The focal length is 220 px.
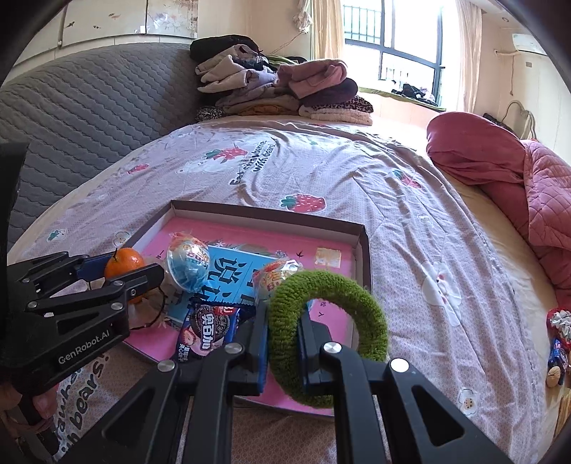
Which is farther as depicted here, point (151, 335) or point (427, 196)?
point (427, 196)

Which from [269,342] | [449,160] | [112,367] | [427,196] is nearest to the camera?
[269,342]

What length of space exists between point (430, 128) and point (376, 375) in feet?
2.77

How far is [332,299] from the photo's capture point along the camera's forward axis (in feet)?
0.39

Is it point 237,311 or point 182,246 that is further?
point 182,246

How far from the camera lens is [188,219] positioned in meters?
0.32

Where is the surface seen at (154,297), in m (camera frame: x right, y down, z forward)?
(-0.134, 0.050, 0.196)

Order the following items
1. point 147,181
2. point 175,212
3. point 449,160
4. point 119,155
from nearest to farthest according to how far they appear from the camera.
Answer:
point 175,212, point 147,181, point 449,160, point 119,155

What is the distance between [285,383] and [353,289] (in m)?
0.06

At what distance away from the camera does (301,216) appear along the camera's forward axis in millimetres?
287

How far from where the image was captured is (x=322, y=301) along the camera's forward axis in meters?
0.22

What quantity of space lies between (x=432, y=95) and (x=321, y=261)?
3351 millimetres

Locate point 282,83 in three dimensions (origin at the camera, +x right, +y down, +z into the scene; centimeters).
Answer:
(-0.3, -90.8, 94.6)

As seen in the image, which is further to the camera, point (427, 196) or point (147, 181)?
point (147, 181)

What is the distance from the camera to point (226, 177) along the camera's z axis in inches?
16.65

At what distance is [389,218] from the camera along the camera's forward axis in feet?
1.09

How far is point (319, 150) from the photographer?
0.53 metres

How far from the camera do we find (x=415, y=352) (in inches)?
6.59

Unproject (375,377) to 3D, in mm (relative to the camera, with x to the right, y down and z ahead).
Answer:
(33, 45, 64)

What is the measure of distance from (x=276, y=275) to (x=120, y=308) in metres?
0.12

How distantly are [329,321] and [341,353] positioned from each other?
0.440 feet

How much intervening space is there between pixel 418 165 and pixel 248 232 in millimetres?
490

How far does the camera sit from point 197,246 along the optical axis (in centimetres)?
21.4
